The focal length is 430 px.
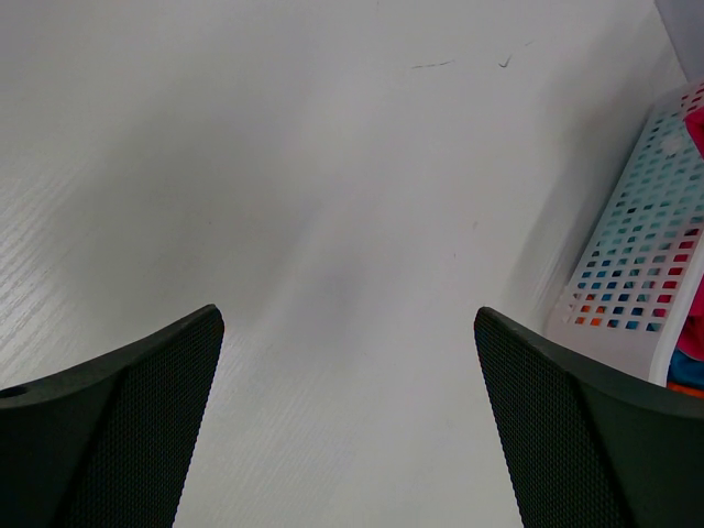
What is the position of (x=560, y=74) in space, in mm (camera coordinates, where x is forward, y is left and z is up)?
(342, -166, 152)

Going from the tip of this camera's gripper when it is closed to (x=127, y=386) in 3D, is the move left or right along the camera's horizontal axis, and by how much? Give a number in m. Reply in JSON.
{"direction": "left", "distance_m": 0.044}

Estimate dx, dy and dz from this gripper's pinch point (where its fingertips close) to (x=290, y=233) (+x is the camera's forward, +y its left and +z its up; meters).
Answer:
(0.087, 0.031, 0.034)

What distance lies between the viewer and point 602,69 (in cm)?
37.0

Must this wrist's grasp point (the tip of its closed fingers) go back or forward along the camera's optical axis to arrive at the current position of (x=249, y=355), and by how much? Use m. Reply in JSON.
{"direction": "forward", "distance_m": 0.080}

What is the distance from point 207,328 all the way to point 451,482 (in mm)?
258

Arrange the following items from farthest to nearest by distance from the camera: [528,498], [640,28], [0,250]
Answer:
[640,28], [0,250], [528,498]

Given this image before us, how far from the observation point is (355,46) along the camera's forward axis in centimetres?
24.7

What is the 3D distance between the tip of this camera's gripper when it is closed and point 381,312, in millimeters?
124

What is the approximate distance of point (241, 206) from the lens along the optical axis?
0.726ft

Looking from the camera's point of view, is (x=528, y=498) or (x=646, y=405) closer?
(x=646, y=405)

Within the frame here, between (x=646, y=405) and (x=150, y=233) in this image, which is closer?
(x=646, y=405)

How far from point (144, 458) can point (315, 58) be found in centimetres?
21.1

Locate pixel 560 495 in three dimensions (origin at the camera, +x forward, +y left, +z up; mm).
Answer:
(89, -43, -48)

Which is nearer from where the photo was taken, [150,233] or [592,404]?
[592,404]

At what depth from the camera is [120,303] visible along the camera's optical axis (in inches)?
7.74

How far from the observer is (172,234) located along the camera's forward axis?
206mm

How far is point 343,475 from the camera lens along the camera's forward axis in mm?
267

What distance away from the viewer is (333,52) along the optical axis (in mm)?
240

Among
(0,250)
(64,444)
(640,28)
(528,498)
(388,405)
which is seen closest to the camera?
(64,444)

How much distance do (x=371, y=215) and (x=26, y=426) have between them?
215mm

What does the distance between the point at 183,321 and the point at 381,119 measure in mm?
181

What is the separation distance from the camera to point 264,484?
0.240 metres

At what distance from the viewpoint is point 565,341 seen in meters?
0.323

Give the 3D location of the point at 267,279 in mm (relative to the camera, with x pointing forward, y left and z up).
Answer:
(231, 46, -9)

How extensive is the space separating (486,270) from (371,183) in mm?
117

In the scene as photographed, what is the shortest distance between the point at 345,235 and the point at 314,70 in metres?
0.093
